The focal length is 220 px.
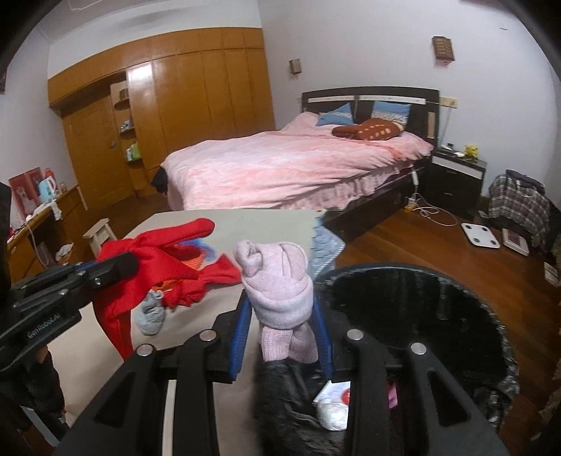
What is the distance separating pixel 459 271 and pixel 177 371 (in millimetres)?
1314

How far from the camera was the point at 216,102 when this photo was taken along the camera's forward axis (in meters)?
2.741

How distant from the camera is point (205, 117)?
2771 mm

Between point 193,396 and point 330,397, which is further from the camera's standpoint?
point 330,397

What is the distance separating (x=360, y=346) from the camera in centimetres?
7.0

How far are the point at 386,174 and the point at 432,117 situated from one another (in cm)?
98.8

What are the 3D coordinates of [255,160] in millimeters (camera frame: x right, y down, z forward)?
(-123, -383, 991)

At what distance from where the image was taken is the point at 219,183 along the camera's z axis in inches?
31.73

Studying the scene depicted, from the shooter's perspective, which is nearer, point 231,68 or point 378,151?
point 378,151

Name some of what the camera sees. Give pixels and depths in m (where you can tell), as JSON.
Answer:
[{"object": "red cloth", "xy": [154, 260], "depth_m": 0.142}, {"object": "small grey sock", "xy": [151, 316], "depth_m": 0.268}, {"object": "black-lined trash bin", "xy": [456, 337]}]

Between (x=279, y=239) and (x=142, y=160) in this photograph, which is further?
(x=142, y=160)

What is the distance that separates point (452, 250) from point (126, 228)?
2944 mm

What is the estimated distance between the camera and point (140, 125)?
2.235 m

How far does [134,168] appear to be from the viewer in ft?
8.617

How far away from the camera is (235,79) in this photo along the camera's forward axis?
2.707 metres

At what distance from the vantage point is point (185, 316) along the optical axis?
11.89 inches

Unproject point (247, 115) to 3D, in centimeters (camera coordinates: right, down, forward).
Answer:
(-55.7, -205.6, 314.3)

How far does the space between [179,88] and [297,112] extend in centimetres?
185.3
